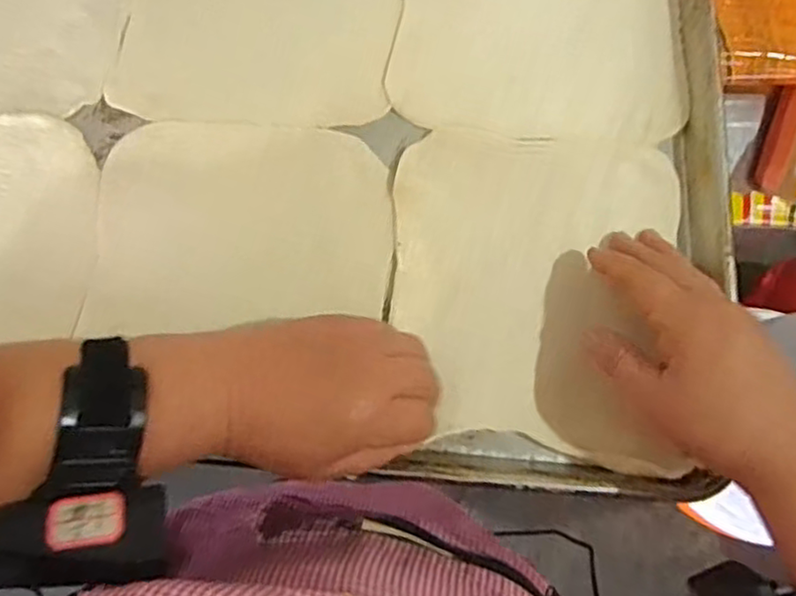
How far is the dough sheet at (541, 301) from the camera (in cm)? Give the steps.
Endpoints: (602, 144), (602, 466)
Actual span ≈ 19.8 cm
Apparent span = 466 − 144 = 322 px
Focal length ≈ 660 px
Distance from the camera = focal length × actual span ÷ apparent span = 660 × 19.8 ÷ 322 = 40.6 cm
